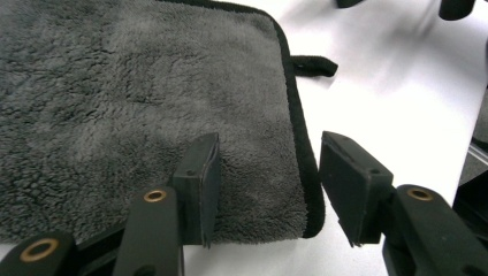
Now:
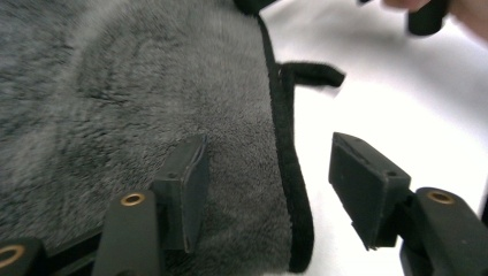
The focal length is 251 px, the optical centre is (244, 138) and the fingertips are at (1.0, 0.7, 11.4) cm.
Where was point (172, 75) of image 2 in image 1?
[199, 80]
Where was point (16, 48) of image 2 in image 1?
[65, 51]
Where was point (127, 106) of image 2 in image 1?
[162, 105]
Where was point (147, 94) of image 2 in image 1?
[179, 97]
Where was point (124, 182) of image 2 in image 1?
[161, 161]
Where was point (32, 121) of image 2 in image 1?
[85, 112]
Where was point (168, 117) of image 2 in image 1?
[198, 112]
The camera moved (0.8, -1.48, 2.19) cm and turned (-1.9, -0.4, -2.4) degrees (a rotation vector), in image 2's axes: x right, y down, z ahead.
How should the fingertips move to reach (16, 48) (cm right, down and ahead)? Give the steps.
Match in image 1: (65, 51)
Lens distortion: small
Corrected for the turn = (65, 51) rotated by (1.9, 0.4, 2.4) degrees = (69, 35)
Disparity in x = 69 - 16 = 53 px
Pixels from centre = 69 - 244 = -175 px
Depth = (focal length * move right - pixels from centre * move ahead) / disparity = (251 * 0.8 - (-175) * 2.19) / 53 = (200.8 - (-383.25)) / 53 = 584.05 / 53 = 11.0 cm
Right of the camera = (x - centre x) * depth / focal length = (16 - 244) * 11.0 / 251 = -10.0 cm
Down from the camera = (y - centre y) * depth / focal length = (48 - 138) * 11.0 / 251 = -3.9 cm
From the fingertips = (right, down, depth) - fingertips = (-10.0, -3.9, 11.0) - (1.0, 0.7, 11.4) = (-11.0, -4.6, -0.4) cm
Would the fingertips close on that exact spot? no
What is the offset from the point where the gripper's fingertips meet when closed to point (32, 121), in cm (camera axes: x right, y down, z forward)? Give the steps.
Match in image 1: (85, 112)
Lens distortion: small
Corrected for the turn = (85, 112) rotated by (1.9, 0.4, 2.4) degrees = (88, 97)
Disparity in x = 88 - 32 = 56 px
Pixels from centre = 88 - 244 = -156 px
Depth = (focal length * move right - pixels from centre * move ahead) / disparity = (251 * 0.8 - (-156) * 2.19) / 56 = (200.8 - (-341.64)) / 56 = 542.44 / 56 = 9.7 cm
Right of the camera = (x - centre x) * depth / focal length = (32 - 244) * 9.7 / 251 = -8.2 cm
Down from the camera = (y - centre y) * depth / focal length = (121 - 138) * 9.7 / 251 = -0.7 cm
From the fingertips = (right, down, depth) - fingertips = (-8.2, -0.7, 9.7) - (1.0, 0.7, 11.4) = (-9.2, -1.4, -1.7) cm
Would the fingertips close on that exact spot? no
